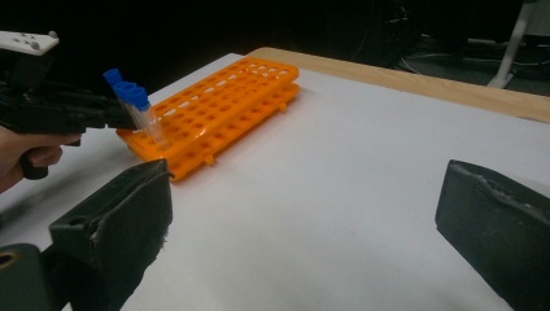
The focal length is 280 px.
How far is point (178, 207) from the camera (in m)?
0.31
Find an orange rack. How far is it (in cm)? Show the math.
Position in the image: (214, 110)
Edge pixels: (140, 157), (297, 72)
Span in pixels = sqrt((297 - 140)^2 + (157 - 72)^2) = 179 px
Actual span: about 23.9 cm
Depth = focal length * actual span / span in pixels = 280 * 23.9 / 179 = 37.4 cm
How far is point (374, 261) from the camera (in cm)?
22.6
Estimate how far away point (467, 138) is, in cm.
31.2
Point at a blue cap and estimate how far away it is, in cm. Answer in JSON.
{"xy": [112, 74], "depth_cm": 28.9}
